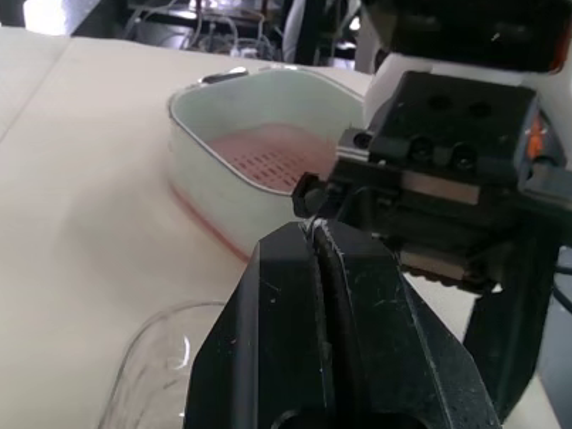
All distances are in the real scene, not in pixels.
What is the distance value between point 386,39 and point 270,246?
0.279 feet

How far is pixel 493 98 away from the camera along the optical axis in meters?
0.138

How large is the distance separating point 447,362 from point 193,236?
0.334 m

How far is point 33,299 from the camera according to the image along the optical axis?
0.329 meters

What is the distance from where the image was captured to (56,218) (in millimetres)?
386

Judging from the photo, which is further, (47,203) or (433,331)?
(47,203)

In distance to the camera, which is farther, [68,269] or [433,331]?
[68,269]

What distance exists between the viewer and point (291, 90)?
46.5 cm

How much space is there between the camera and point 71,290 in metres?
0.338

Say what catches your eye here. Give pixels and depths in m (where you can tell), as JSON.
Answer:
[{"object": "white basin", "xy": [229, 90], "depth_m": 0.439}, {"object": "clear bowl", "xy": [142, 426]}]

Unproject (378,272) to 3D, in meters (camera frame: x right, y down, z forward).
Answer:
(0.012, 0.007, 0.074)

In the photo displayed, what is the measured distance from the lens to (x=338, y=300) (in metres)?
0.071

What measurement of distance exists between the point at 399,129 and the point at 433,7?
0.030 metres

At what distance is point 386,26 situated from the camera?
0.138m

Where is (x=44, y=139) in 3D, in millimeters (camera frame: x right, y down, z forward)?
(-203, -63, 456)

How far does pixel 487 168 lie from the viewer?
0.427ft

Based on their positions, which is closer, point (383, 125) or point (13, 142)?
point (383, 125)

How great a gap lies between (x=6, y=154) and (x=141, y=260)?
16.7 cm
